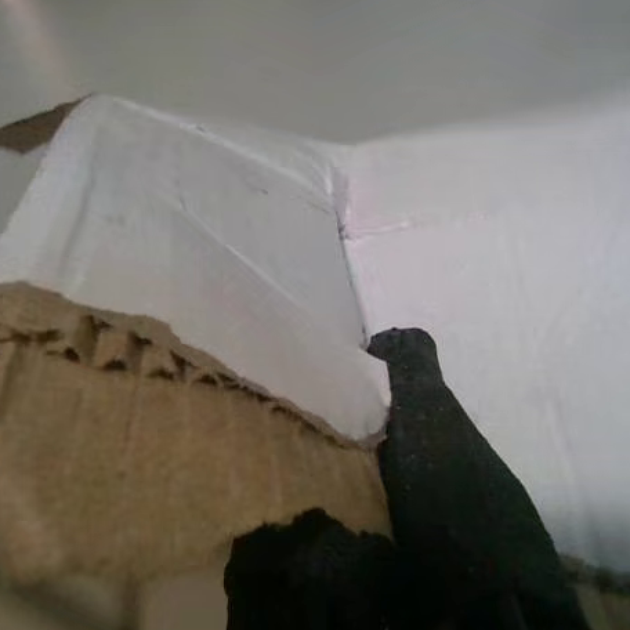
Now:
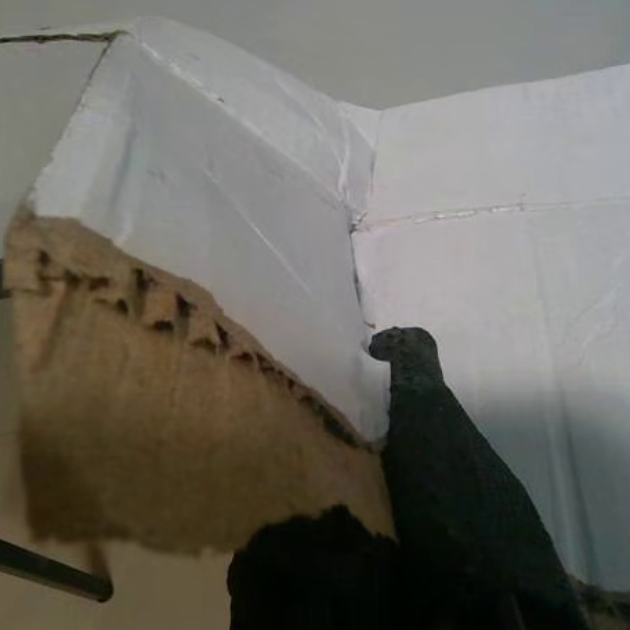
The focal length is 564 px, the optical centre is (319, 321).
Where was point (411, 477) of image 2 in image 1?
on the gripper
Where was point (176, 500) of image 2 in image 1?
on the gripper
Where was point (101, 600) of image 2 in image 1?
out of view
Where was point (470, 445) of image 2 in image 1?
on the gripper
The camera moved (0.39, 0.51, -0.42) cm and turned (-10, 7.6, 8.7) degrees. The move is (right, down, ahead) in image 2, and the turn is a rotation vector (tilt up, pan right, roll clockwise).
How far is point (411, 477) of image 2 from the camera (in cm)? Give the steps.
Same point in image 1: it moves with the camera, so can't triangulate
Depth ≈ 6.2 cm
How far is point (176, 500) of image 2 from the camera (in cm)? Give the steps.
Same point in image 1: it moves with the camera, so can't triangulate
Depth ≈ 5.2 cm
